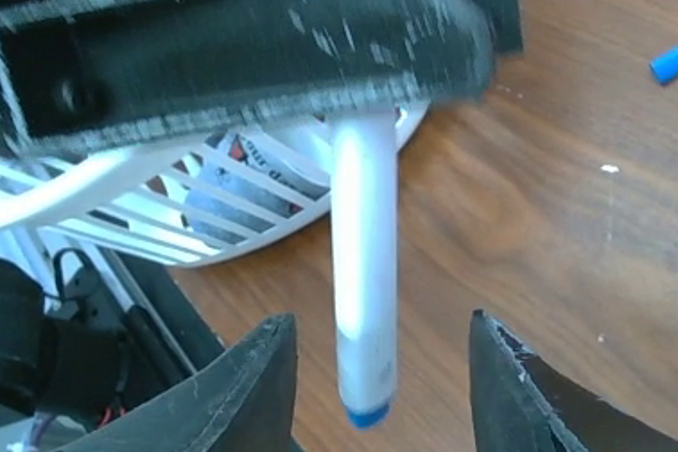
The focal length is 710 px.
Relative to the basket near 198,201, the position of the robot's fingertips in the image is lower.
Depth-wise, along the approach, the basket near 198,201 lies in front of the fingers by 197 millimeters.
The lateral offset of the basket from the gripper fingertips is 107 millimeters left.
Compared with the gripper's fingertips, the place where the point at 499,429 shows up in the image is lower.
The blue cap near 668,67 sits 273 millimeters from the gripper's fingertips.
